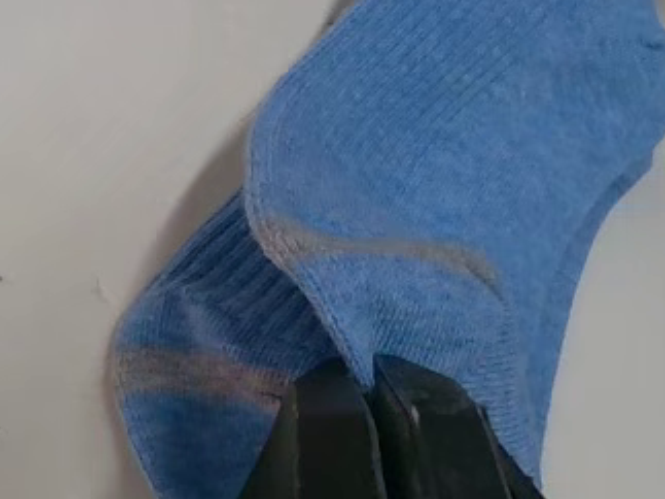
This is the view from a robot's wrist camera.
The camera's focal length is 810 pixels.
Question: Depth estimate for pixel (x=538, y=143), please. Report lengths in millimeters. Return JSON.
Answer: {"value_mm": 179}

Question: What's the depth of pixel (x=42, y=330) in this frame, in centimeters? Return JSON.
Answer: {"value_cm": 13.6}

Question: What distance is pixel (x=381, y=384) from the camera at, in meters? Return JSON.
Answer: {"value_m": 0.085}

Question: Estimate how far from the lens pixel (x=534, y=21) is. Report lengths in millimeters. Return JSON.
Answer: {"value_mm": 181}

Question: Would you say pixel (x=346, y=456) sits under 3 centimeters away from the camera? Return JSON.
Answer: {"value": false}

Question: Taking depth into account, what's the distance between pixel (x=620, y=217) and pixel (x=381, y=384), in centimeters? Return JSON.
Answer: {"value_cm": 15.5}

